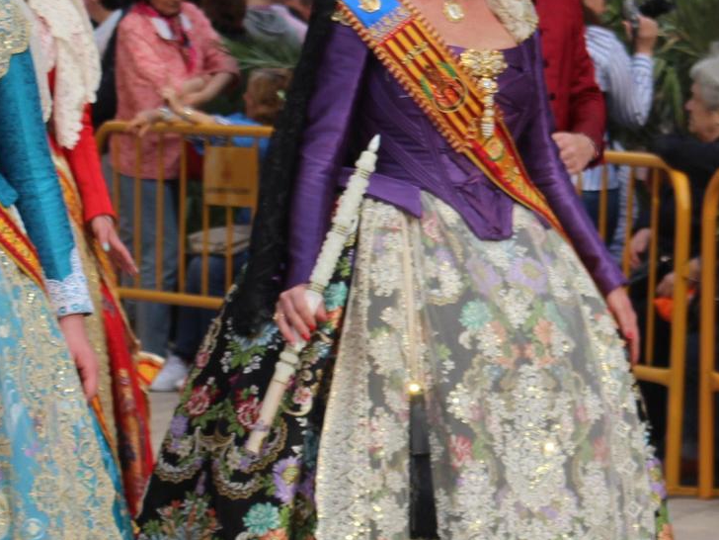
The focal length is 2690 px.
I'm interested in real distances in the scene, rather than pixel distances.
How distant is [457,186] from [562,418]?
1.72 ft

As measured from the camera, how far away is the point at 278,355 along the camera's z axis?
530 cm

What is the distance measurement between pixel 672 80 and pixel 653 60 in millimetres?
281

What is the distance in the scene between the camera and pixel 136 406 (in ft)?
20.8

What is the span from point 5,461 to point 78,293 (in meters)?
0.43

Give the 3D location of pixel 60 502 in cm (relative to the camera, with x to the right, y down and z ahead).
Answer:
(-54, 42, 493)

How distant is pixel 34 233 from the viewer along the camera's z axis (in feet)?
17.2

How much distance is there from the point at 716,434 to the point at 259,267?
4367 mm

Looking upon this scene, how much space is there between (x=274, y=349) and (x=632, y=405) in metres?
0.74

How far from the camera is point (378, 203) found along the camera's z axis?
17.6 feet

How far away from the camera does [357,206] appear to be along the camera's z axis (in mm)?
5337

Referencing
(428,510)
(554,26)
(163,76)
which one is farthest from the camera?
(163,76)

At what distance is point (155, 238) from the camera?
11508 millimetres

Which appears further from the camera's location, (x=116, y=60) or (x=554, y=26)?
(x=116, y=60)

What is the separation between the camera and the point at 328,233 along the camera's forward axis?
5.31m

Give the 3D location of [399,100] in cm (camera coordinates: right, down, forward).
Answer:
(8, -34, 541)

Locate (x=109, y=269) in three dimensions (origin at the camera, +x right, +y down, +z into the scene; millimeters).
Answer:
(-650, -2, 7102)

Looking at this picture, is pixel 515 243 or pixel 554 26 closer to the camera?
pixel 515 243

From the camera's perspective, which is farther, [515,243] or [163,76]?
[163,76]

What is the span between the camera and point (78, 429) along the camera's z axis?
507 centimetres

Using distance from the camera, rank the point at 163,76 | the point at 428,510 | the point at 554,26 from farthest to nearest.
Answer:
the point at 163,76, the point at 554,26, the point at 428,510

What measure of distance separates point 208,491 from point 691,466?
4559 mm

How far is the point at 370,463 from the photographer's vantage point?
5.17 meters
